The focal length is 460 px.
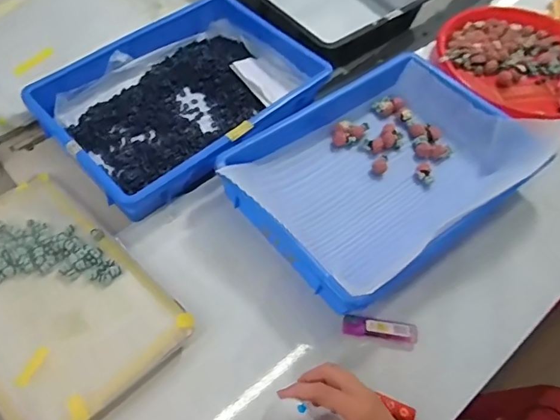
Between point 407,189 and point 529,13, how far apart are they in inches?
17.96

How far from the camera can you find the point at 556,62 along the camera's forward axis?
2.763 feet

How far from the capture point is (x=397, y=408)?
0.469m

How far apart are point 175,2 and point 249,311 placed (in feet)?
1.872

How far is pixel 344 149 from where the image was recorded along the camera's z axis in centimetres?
67.5

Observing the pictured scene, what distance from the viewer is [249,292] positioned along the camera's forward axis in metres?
0.524

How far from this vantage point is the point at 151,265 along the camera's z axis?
52.4 cm

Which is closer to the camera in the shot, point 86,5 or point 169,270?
point 169,270

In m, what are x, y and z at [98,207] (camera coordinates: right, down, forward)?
(-0.229, -0.002, 0.550)

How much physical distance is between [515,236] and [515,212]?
0.105 feet

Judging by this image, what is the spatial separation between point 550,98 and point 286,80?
1.324ft

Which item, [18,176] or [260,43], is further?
[260,43]

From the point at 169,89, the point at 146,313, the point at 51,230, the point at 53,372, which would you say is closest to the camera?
the point at 53,372

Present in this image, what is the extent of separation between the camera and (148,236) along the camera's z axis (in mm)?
542

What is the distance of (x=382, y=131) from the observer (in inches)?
27.18

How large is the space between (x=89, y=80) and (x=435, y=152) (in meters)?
0.493

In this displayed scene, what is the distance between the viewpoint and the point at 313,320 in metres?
0.521

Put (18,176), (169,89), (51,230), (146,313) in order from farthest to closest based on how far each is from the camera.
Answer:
1. (169,89)
2. (18,176)
3. (51,230)
4. (146,313)

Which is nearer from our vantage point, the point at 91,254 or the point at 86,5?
the point at 91,254

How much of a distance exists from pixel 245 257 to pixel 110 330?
17.6 cm

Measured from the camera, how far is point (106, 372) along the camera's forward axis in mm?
430

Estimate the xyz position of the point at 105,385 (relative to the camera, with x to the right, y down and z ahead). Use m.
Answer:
(-0.174, 0.174, 0.422)

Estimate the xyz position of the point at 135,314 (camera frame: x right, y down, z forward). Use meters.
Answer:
(-0.158, 0.114, 0.472)
